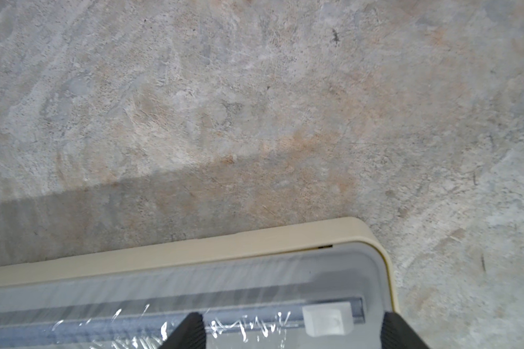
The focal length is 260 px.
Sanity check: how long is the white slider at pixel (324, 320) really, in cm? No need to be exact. 2
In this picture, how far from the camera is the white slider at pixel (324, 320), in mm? 114
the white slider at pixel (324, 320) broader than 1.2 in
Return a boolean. False
